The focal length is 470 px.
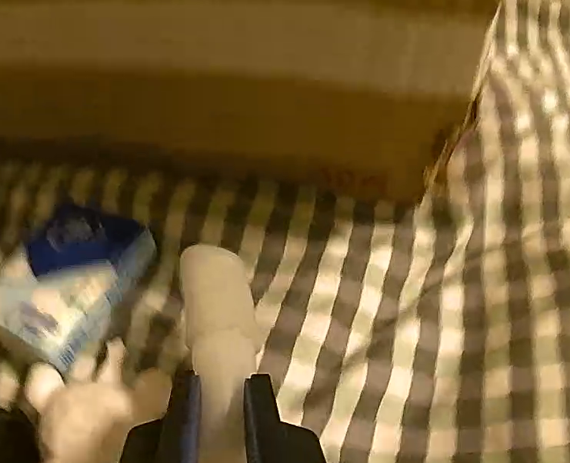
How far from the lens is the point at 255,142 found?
17.8cm

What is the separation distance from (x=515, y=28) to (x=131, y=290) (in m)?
0.30

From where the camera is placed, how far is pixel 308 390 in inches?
6.48

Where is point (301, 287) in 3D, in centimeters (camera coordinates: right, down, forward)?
(0.7, 2.3, 19.4)

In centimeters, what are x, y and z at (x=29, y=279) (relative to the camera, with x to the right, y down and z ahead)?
(-10.2, 1.8, 17.0)

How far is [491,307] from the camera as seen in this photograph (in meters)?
0.17

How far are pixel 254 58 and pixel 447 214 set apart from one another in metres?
0.11

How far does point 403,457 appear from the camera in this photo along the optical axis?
13.9 centimetres

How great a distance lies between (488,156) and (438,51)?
0.316 feet

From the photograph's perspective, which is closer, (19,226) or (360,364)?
(360,364)

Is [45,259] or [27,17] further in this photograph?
[45,259]

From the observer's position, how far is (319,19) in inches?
4.84

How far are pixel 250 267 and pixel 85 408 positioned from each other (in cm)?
9.0

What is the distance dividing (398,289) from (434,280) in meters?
0.02

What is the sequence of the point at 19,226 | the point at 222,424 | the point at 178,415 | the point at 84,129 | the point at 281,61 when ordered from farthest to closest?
1. the point at 19,226
2. the point at 84,129
3. the point at 281,61
4. the point at 222,424
5. the point at 178,415

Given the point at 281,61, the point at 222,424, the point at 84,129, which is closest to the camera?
the point at 222,424

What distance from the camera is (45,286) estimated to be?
0.17 metres

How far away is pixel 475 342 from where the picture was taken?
0.527 feet

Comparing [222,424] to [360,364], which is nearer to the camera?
[222,424]

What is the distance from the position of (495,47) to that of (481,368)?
0.744 feet

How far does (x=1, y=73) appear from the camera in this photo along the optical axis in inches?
6.22

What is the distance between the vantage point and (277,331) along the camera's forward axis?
181 millimetres

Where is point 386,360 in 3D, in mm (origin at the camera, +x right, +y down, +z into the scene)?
(38, 46, 167)
